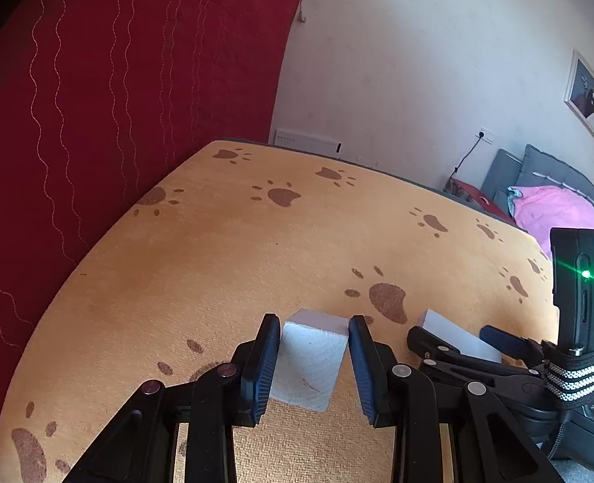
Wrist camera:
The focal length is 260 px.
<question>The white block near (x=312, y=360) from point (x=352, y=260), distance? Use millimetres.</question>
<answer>144 millimetres</answer>
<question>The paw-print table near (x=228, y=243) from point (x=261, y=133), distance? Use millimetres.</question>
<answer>1057 millimetres</answer>
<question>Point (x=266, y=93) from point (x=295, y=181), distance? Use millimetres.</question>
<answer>839 millimetres</answer>
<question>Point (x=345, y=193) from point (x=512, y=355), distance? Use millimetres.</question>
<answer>278 millimetres</answer>
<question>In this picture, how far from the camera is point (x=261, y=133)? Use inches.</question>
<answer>45 inches</answer>
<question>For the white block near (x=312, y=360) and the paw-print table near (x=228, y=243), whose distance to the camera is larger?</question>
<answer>the paw-print table</answer>
